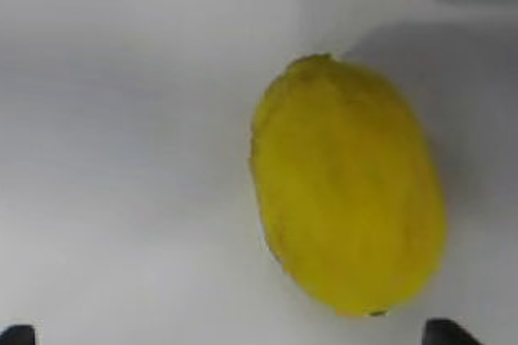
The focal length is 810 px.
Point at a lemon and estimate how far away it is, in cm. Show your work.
Location: (352, 213)
Edge pixels: (314, 56), (378, 312)
Span in the image = √((378 - 314)² + (312 - 56)²) = 264 px
Real span ≈ 7.0 cm
Depth = focal length · real span / span in the image = 810 · 7.0 / 264 = 21.5 cm
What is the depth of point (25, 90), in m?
0.27
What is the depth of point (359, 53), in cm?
25.7
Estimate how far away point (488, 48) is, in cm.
25.4
